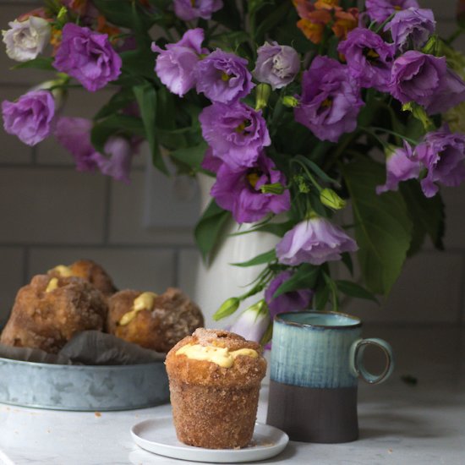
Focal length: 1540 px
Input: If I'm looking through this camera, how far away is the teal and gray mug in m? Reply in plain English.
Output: Roughly 1.30 m from the viewpoint.
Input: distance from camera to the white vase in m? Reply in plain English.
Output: Looks like 1.52 m.
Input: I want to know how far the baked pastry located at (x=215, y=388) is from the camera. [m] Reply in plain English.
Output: Depth: 1.24 m.
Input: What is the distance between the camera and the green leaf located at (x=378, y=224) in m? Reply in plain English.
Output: Depth: 1.50 m.
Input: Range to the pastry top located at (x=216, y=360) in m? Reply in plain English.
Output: Approximately 1.24 m.
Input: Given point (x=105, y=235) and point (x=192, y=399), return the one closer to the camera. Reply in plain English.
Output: point (x=192, y=399)
